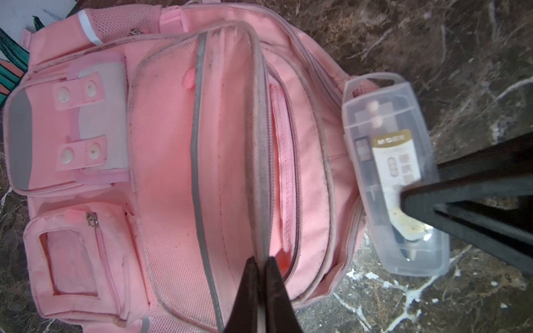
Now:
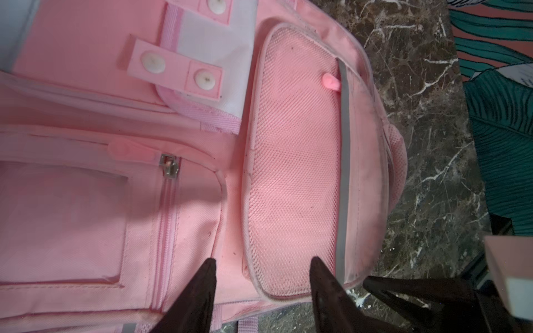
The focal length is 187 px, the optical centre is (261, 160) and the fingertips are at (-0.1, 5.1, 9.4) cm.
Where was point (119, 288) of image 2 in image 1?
[98, 300]
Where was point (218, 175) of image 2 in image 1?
[112, 219]
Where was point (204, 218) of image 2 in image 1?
[121, 252]
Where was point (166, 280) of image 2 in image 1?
[118, 296]
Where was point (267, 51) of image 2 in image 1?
[130, 102]
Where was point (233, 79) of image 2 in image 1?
[113, 139]
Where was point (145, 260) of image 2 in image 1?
[104, 282]
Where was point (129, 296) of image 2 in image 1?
[104, 305]
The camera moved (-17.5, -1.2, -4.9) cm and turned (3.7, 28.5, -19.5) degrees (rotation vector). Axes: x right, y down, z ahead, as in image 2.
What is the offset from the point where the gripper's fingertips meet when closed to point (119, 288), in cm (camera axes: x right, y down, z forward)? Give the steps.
In image 1: (98, 300)
Lens distortion: small
With the camera's turn undone = (98, 300) rotated by (-3.7, -28.5, 19.5) degrees = (-453, 356)
Shift in x = -453 - 119 = -572 px
Pixels from centre = -453 - 261 = -714 px
Depth = (focal length * move right - pixels from centre * move ahead) / shift = (187 * (-17.5) - (-714) * (-4.9)) / (-572) = (-3272.5 - 3498.6) / (-572) = -6771.1 / (-572) = 11.8 cm
Right of the camera: about -9.0 cm
Down from the camera: about 7.6 cm
From the fingertips = (right, down, depth) - fingertips = (-9.0, 7.6, 11.8) - (-0.1, 5.1, 9.4) = (-8.9, 2.5, 2.4) cm
Between the fingers? no
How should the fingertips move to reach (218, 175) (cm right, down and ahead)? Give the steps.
In image 1: (112, 219)
Lens distortion: small
With the camera's turn undone = (112, 219) rotated by (-3.7, -28.5, 19.5) degrees = (-230, 163)
Shift in x = -230 - 218 = -448 px
Pixels from centre = -230 - 261 = -491 px
Depth = (focal length * move right - pixels from centre * move ahead) / shift = (187 * (-17.5) - (-491) * (-4.9)) / (-448) = (-3272.5 - 2405.9) / (-448) = -5678.4 / (-448) = 12.7 cm
Right of the camera = (x - centre x) * depth / focal length = (218 - 261) * 12.7 / 187 = -2.9 cm
Down from the camera = (y - centre y) * depth / focal length = (175 - 160) * 12.7 / 187 = 1.0 cm
From the fingertips = (right, down, depth) - fingertips = (-2.9, 1.0, 12.7) - (-0.1, 5.1, 9.4) = (-2.8, -4.1, 3.3) cm
Between the fingers? no
